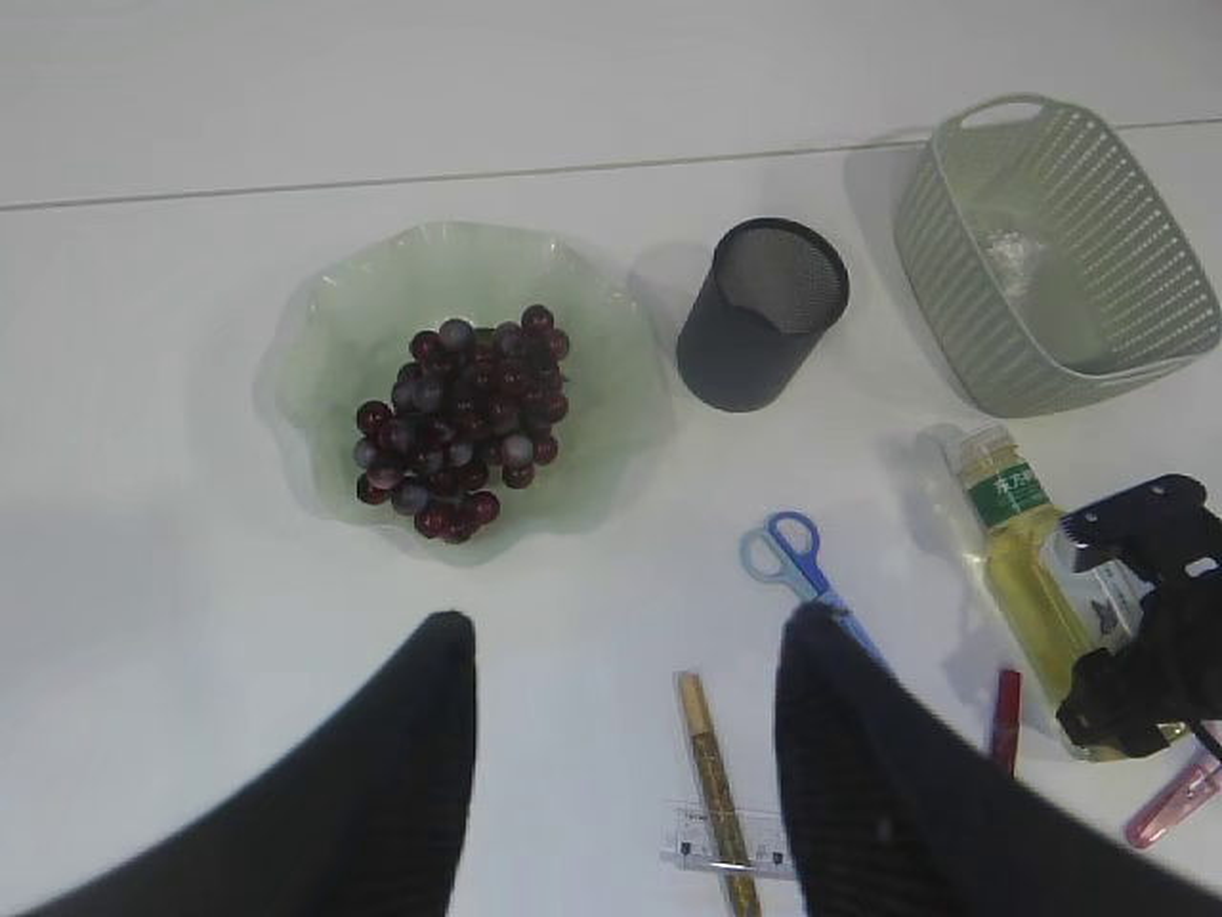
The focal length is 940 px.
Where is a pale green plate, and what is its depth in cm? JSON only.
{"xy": [340, 352], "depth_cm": 56.0}
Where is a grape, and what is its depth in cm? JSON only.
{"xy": [371, 415], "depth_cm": 48.9}
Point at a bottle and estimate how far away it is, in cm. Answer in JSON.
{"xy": [1062, 612], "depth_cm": 55.3}
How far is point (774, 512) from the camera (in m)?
0.600
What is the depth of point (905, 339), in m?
0.677
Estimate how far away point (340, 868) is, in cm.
6.7
